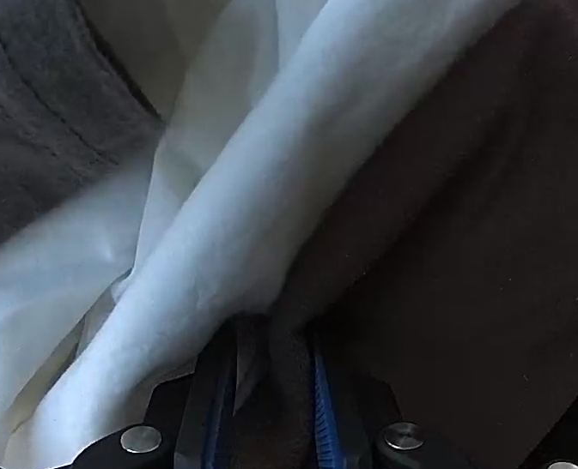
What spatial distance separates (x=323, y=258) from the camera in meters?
0.104

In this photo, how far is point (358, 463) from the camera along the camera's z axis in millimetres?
73

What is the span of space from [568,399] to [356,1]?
0.118m

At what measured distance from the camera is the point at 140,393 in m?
0.096

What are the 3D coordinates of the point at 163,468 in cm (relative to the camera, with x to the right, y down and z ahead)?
(-1.9, 3.6, 7.3)

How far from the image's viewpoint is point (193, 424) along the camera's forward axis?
80 millimetres

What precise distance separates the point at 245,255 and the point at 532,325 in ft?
0.255

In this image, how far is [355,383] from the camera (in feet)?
0.306

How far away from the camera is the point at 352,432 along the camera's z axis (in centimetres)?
8.0

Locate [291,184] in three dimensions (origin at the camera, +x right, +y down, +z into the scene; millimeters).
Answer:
(0, -8, 88)

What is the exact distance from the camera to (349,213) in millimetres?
102

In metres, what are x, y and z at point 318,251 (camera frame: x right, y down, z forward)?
(0.006, 0.003, 0.104)

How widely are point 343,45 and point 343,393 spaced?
0.059 m

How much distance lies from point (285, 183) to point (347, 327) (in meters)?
0.043

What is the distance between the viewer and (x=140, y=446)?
7.4 cm

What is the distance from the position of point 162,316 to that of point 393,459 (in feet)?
0.151

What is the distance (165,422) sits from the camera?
0.083 meters
